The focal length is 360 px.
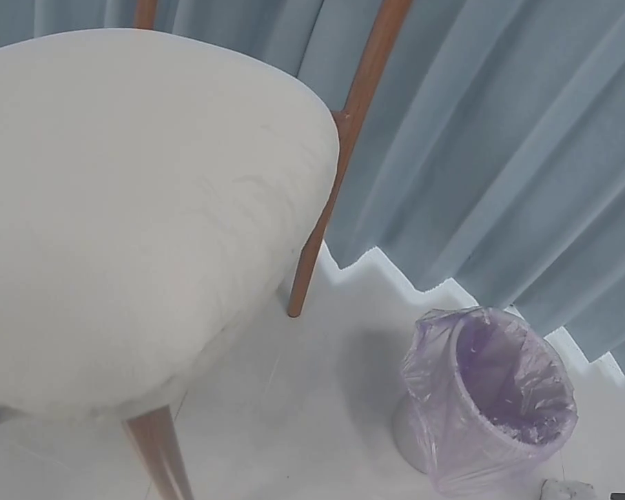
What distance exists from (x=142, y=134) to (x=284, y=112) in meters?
0.108

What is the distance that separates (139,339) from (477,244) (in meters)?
0.794

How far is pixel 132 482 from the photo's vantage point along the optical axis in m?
0.418

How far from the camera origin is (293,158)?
232 millimetres

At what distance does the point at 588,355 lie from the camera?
2.590 ft

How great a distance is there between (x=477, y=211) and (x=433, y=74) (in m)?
0.268

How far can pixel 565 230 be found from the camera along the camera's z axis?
1.992ft

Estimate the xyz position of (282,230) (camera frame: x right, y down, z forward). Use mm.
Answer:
(-15, -10, 193)

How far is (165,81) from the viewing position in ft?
0.943

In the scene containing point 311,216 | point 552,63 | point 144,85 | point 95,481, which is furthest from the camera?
point 552,63

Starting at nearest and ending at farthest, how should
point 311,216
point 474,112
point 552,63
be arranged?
point 311,216, point 552,63, point 474,112

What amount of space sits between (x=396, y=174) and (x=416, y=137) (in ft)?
0.258

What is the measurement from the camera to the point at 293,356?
63.3 centimetres

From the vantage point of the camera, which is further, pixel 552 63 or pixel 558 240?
pixel 558 240

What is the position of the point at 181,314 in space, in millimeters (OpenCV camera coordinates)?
(-50, 22, 136)

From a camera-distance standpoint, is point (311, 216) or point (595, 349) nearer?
point (311, 216)

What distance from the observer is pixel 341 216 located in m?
0.765

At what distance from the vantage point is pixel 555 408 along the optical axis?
1.289 ft

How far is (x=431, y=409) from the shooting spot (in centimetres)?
39.7

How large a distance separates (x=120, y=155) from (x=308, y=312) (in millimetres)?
558

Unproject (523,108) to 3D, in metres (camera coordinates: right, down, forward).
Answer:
(0.329, -0.257, 0.536)

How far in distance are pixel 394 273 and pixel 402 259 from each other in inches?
2.05

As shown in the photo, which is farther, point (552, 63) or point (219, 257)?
point (552, 63)
